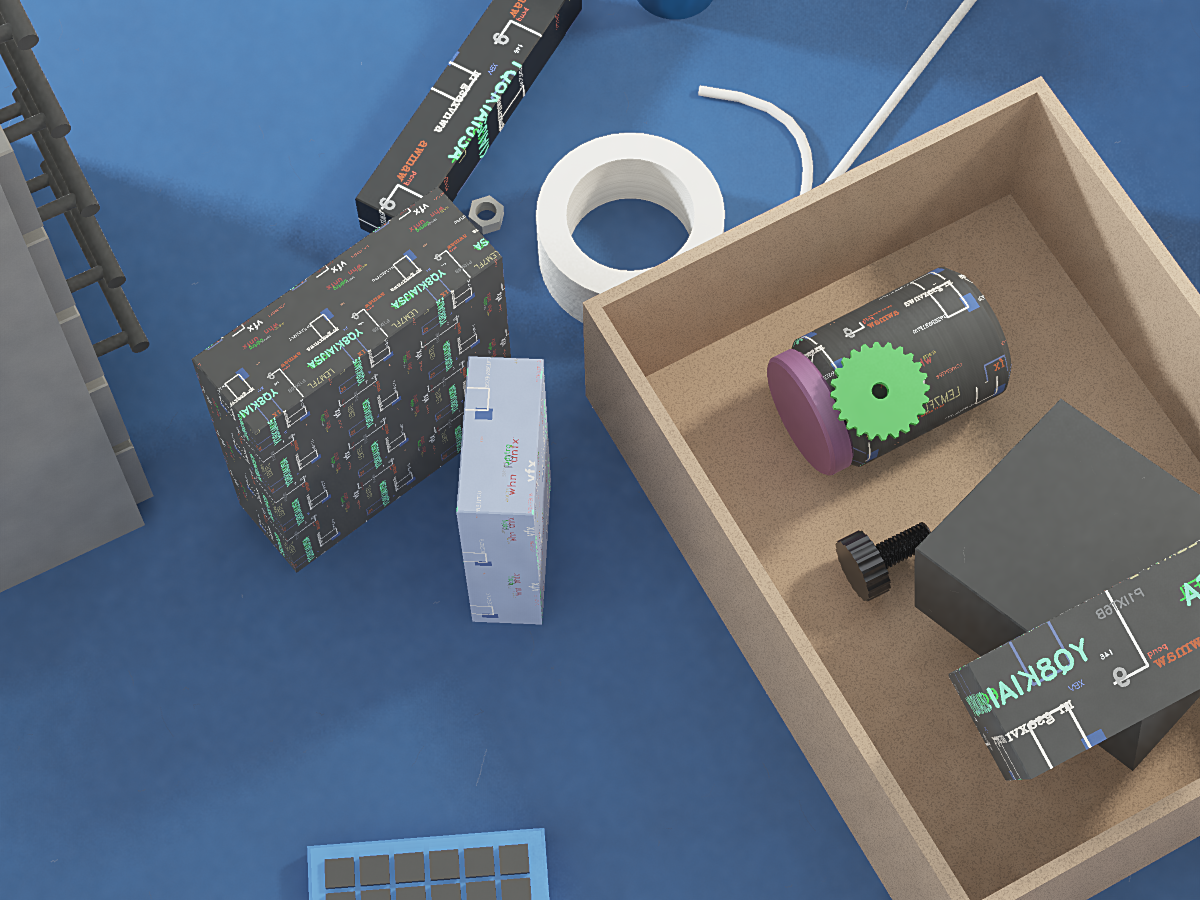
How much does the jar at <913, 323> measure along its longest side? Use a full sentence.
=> The true length of the jar at <913, 323>, not its pixel size, is 0.14 meters.
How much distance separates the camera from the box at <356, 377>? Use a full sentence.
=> The box at <356, 377> lies at roughly 1.40 meters from the camera.
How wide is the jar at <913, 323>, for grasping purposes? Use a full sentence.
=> Edge to edge, the jar at <913, 323> spans 0.08 meters.
